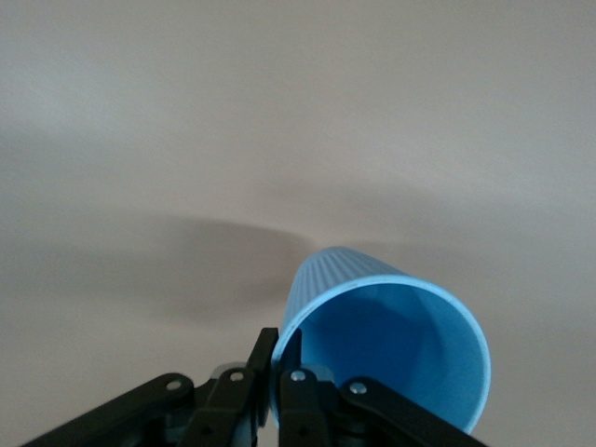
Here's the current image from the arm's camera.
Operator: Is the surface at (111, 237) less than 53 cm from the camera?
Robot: Yes.
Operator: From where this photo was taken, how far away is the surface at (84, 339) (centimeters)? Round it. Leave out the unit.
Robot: 27
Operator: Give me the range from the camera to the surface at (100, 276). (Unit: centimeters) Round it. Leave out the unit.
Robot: 26
